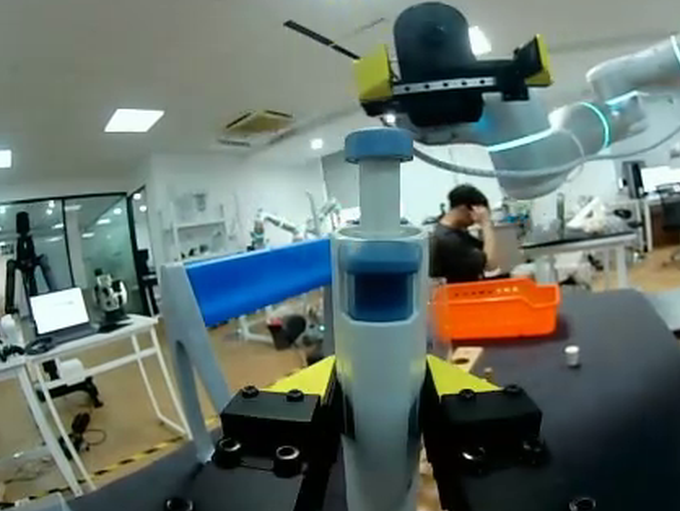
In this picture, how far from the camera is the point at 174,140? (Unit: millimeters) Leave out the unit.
4175

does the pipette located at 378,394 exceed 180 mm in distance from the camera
No

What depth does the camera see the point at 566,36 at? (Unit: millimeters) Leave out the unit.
2498

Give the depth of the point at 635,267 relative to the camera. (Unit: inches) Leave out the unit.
116.9

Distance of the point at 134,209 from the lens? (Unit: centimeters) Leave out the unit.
532.2

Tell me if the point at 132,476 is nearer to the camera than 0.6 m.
Yes

